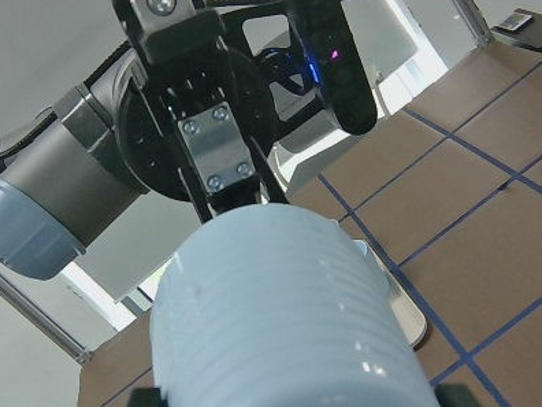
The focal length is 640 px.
The spot at (137, 0) is at a depth of 226 mm.
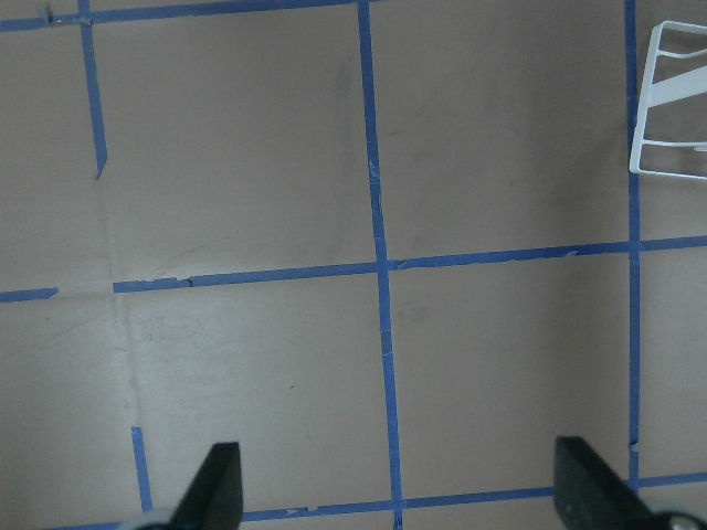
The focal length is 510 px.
The spot at (590, 349) is at a depth of 495 mm.
